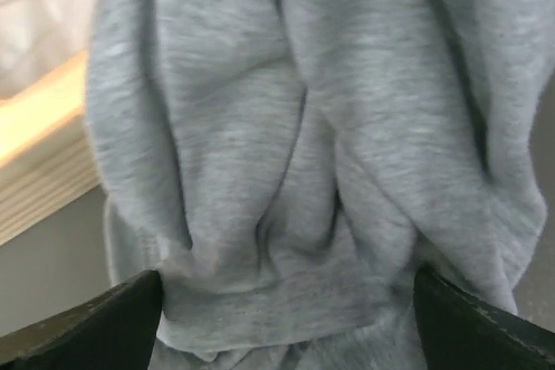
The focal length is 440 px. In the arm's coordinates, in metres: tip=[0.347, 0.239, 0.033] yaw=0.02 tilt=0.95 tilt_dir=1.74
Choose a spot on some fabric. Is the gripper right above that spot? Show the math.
Fabric: at (311, 115)
Where the gripper would land: (288, 280)
Gap right in the picture: about 0.013 m
Gap up in the picture: about 0.046 m
Picture right, in the arm's axes = (cos(yaw), sin(yaw)) = (cos(0.02), sin(0.02)) = (1.000, 0.020)
Picture up, in the arm's axes = (-sin(yaw), cos(yaw)) = (-0.020, 1.000)
Move = gap right * picture right + gap up * picture up = 0.013 * (1.000, 0.020) + 0.046 * (-0.020, 1.000) = (0.012, 0.046) m
New position = tip + move = (0.347, 0.239) + (0.012, 0.046) = (0.359, 0.285) m
Distance to move = sqrt(0.012^2 + 0.046^2) = 0.048 m
Lined up (within 0.02 m)? 0.048 >= 0.02, so no
